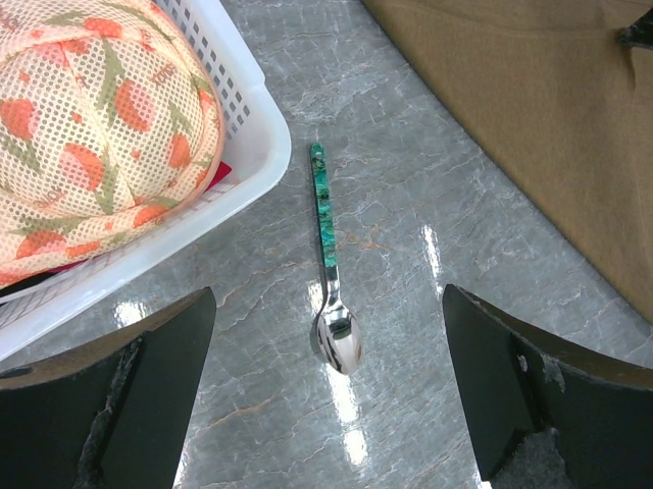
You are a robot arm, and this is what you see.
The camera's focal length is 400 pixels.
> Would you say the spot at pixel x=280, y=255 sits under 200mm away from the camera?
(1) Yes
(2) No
(2) No
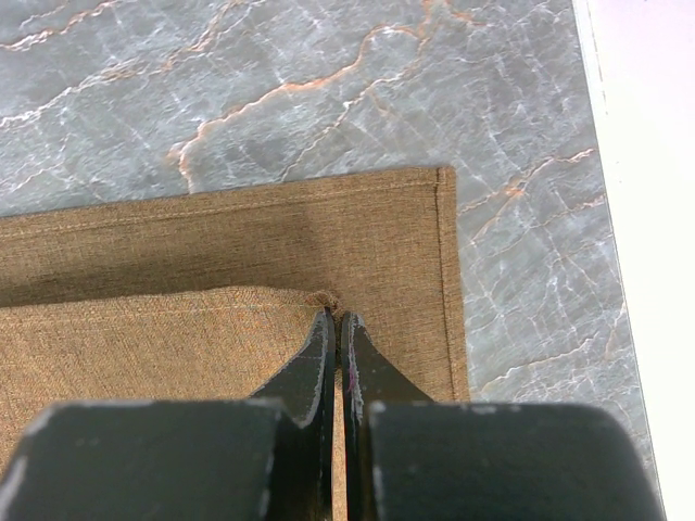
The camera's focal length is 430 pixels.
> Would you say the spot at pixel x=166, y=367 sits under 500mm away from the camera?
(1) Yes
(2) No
(1) Yes
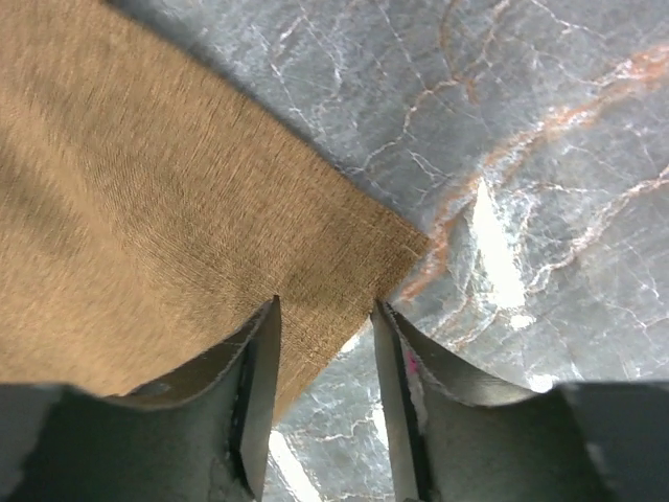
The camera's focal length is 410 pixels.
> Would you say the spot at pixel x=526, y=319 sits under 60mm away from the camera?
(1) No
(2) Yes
(1) No
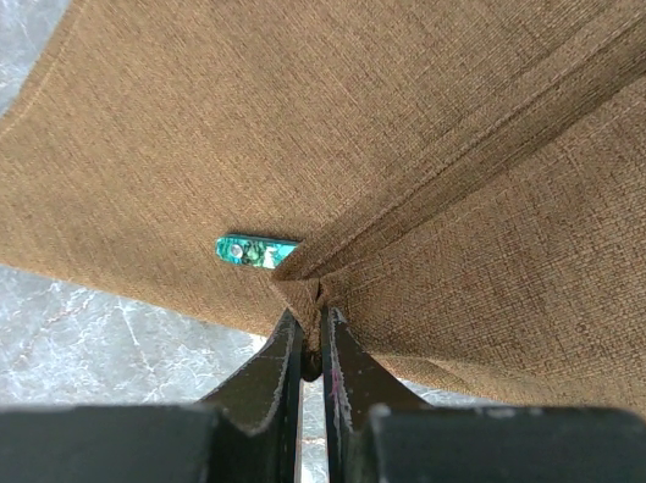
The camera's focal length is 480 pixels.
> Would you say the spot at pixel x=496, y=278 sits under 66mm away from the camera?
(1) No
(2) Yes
(1) No
